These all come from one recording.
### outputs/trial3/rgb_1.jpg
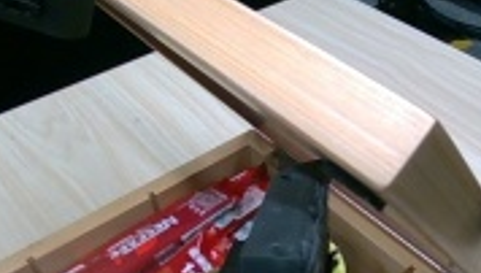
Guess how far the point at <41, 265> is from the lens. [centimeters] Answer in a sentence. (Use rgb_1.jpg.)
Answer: The point at <41, 265> sits about 32.8 centimeters away.
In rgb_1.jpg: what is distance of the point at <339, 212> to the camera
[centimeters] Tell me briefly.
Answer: 32.4 centimeters from the camera.
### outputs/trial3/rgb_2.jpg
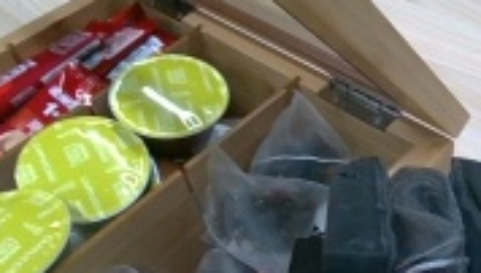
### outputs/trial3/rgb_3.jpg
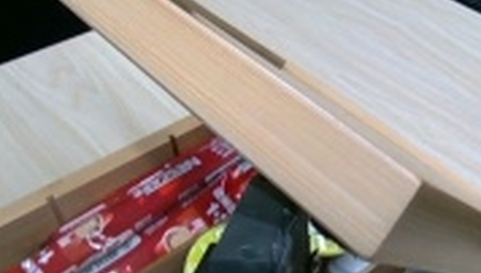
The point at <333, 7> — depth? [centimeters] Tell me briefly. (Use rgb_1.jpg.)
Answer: Somewhere near 66.5 centimeters.
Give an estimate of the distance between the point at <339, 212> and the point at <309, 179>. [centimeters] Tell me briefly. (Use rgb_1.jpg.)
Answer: Best guess: 23.8 centimeters.
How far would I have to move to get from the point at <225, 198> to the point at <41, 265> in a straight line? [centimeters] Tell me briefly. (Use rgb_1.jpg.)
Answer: Just about 9.9 centimeters.
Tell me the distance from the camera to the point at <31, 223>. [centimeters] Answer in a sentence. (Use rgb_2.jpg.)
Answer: It's 23.8 centimeters away.
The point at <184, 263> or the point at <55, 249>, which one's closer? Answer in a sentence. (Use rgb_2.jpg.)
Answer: The point at <55, 249> is the nearer one.
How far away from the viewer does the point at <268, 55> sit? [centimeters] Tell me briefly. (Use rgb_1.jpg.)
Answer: Estimated at 9.0 centimeters.
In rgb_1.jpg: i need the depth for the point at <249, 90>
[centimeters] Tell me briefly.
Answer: Depth: 8.9 centimeters.
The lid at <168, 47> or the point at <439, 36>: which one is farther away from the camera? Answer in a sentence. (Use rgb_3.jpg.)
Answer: That would be the point at <439, 36>.
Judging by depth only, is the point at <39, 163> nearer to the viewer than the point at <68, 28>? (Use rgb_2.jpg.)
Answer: yes
